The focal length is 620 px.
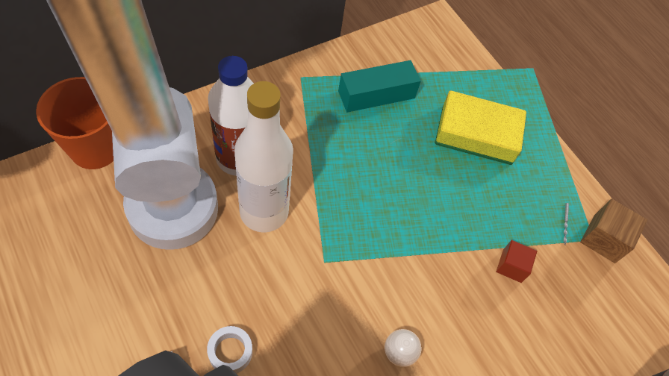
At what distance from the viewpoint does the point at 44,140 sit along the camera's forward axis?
1169 mm

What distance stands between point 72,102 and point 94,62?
0.310 metres

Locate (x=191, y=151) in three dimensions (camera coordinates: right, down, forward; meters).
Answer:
(-0.138, -0.035, 0.598)

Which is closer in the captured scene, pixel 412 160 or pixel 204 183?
pixel 204 183

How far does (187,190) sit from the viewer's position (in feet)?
2.051

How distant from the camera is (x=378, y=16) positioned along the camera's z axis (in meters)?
2.149

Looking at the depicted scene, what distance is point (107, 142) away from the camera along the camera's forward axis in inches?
28.48

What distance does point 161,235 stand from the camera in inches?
27.25

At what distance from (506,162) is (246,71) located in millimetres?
378

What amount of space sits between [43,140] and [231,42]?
1.315 feet

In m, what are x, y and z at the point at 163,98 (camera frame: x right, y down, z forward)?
(-0.148, -0.077, 0.533)

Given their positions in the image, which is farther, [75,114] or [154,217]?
[75,114]

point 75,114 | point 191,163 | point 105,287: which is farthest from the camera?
point 75,114

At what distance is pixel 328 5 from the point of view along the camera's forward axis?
1274mm

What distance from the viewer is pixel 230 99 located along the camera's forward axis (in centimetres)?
65.8

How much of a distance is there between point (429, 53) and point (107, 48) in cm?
55.9

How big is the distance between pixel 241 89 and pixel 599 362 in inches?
19.90

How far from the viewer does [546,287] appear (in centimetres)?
74.5

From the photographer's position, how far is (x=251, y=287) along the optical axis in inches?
27.91

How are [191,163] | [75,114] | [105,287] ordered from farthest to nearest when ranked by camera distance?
[75,114] → [105,287] → [191,163]

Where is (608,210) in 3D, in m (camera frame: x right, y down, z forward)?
(0.332, 0.028, 0.749)

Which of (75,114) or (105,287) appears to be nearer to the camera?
(105,287)

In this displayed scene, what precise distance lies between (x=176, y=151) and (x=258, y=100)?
0.095m
